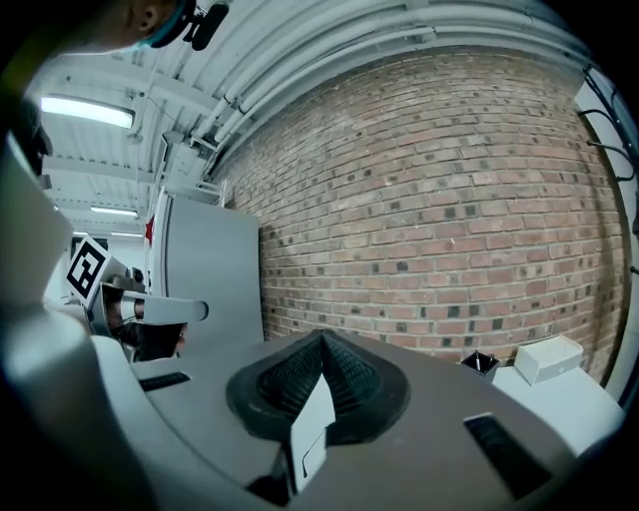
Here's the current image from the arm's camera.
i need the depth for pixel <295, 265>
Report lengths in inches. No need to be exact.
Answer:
about 32 in
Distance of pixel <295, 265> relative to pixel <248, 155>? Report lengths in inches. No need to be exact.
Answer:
about 47 in
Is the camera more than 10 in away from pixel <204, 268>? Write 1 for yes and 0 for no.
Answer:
1
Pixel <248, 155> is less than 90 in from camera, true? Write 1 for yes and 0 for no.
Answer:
1
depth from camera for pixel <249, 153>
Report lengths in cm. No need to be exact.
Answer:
about 116 cm
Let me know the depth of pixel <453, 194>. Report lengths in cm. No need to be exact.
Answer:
about 42 cm
